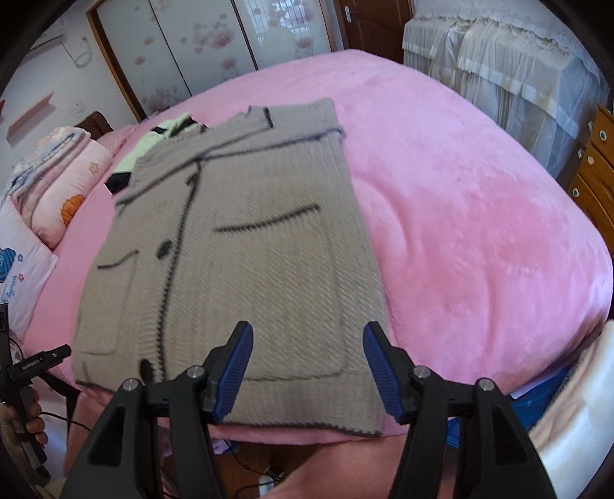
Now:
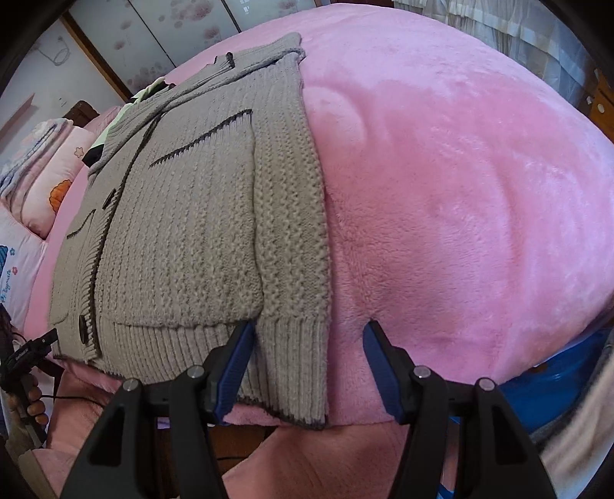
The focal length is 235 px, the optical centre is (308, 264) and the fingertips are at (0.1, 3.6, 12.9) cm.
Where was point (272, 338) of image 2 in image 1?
[353, 385]
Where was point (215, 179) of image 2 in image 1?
[301, 270]
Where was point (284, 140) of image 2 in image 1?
[354, 247]
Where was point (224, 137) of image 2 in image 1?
[299, 229]
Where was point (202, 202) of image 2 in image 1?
[294, 289]
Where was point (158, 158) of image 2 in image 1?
[224, 226]
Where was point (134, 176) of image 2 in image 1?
[194, 234]
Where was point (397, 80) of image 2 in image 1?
[427, 188]
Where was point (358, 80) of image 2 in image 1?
[398, 183]
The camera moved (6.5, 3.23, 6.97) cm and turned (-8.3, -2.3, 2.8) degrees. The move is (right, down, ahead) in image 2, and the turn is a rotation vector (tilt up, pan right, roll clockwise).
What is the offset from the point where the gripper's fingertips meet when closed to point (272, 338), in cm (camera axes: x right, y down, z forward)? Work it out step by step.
Same point in image 1: (353, 385)
Lens distortion: too large to triangulate
Depth ~ 10.7 cm
Right of the camera = (x - centre x) * depth / focal length = (272 - 308) * 10.7 / 235 = -1.6 cm
Down from the camera = (y - centre y) * depth / focal length = (338 - 264) * 10.7 / 235 = 3.4 cm
Offset = (right, down, depth) - fingertips = (-1.6, 3.4, 10.7) - (0.1, 3.6, 12.9) = (-1.7, -0.2, -2.2) cm
Between the fingers? yes
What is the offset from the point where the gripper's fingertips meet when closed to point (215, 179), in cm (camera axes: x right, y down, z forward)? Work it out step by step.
Same point in image 1: (301, 270)
Lens distortion: too large to triangulate
Depth ~ 14.2 cm
Right of the camera ~ -6.3 cm
Down from the camera ~ -5.7 cm
Offset = (right, down, depth) - fingertips = (-6.3, -5.7, 14.2) - (0.1, 3.6, 12.9) = (-6.4, -9.3, 1.3) cm
Between the fingers? no
